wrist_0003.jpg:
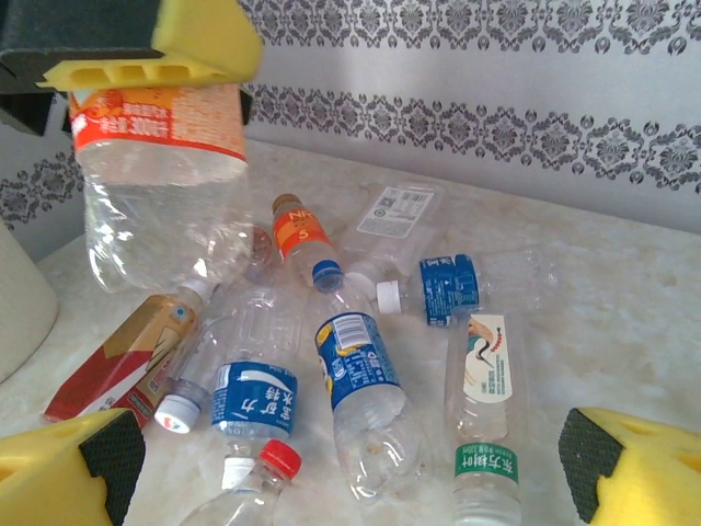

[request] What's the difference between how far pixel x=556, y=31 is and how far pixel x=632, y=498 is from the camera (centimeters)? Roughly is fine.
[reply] About 35 cm further away.
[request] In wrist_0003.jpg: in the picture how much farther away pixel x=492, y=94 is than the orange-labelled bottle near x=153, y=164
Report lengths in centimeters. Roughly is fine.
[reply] Estimated 36 cm.
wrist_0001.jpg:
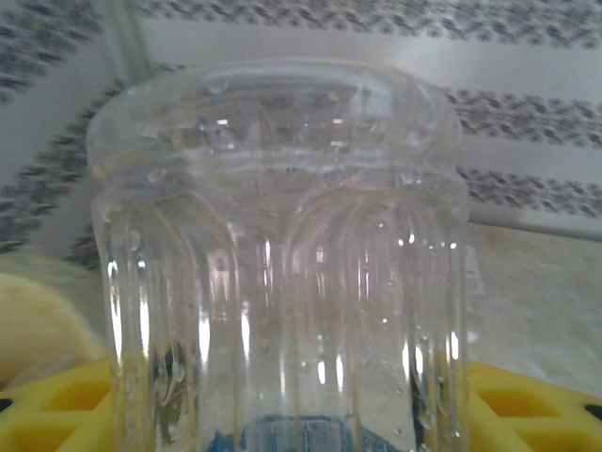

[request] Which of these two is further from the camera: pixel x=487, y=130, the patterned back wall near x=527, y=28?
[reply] It would be pixel x=487, y=130.
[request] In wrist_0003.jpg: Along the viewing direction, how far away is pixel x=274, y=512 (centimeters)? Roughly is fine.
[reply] Estimated at 31 cm.
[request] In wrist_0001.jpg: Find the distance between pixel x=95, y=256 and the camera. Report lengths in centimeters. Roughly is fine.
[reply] That's 56 cm.
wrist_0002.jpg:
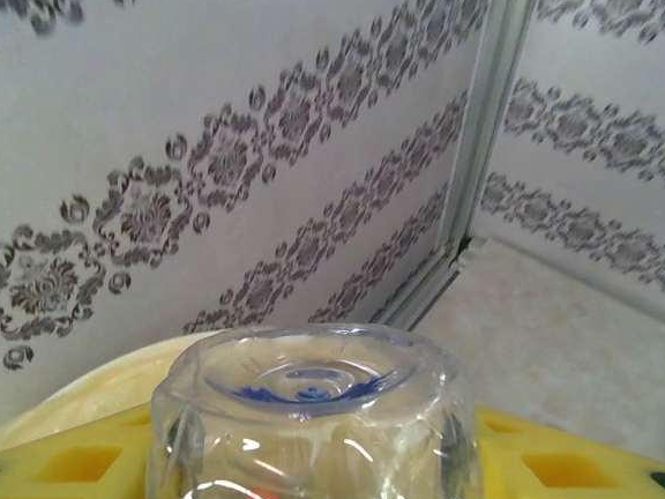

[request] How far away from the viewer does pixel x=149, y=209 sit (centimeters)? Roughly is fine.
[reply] It's about 24 cm away.
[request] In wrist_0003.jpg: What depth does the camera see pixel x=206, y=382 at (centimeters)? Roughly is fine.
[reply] Roughly 37 cm from the viewpoint.
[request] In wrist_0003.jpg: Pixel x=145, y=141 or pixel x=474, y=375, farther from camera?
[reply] Probably pixel x=474, y=375.
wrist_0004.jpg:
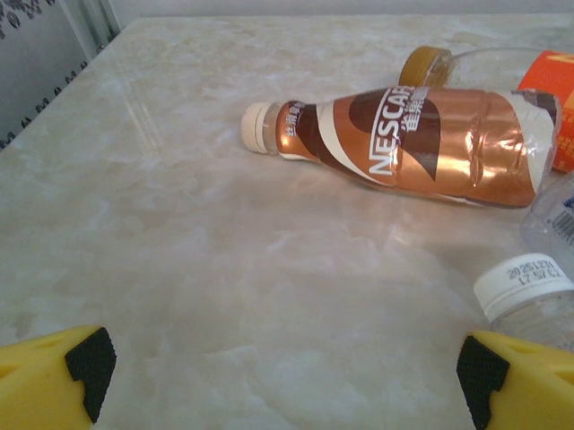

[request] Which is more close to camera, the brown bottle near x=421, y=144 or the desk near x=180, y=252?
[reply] The closer one is the brown bottle.
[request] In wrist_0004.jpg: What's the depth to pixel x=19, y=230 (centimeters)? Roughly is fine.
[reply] Roughly 21 cm from the viewpoint.
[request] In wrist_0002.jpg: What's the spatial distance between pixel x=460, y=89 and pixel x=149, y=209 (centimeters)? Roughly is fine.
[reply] About 38 cm, straight-line.
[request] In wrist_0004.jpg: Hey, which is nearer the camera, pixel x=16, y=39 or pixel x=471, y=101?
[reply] Pixel x=471, y=101 sits closer.
